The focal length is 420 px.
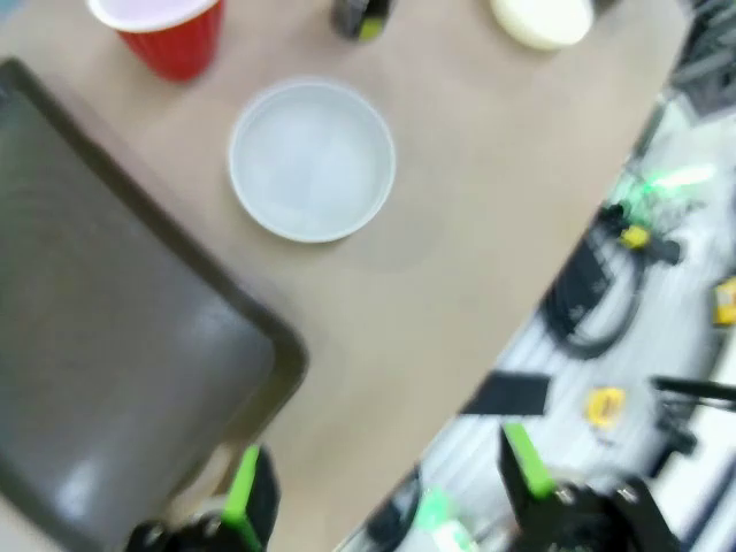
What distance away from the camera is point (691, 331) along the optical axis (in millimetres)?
704

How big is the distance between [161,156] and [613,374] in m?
0.72

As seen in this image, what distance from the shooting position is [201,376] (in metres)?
0.28

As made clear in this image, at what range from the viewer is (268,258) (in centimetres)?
30.0

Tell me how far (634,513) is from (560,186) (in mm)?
365

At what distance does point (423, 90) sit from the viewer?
331 millimetres

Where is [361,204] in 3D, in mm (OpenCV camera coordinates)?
(2, -62, 315)

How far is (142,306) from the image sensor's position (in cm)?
26.3

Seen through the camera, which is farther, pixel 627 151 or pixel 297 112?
pixel 627 151

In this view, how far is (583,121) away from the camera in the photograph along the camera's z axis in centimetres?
38.8

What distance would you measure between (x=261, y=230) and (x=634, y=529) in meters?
0.28

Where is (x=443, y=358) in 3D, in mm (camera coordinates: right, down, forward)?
(70, 61, 341)

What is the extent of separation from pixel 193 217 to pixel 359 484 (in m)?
0.25

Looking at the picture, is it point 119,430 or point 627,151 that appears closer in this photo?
point 119,430

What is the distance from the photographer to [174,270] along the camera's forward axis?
0.27 metres

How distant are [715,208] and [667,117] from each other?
219 millimetres

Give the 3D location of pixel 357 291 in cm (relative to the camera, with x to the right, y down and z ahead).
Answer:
(-0.2, 0.5, 31.8)

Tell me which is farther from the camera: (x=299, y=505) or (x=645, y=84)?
(x=645, y=84)

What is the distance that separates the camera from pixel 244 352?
0.941ft

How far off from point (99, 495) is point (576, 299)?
0.62 meters

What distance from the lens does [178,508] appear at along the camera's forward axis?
0.880ft
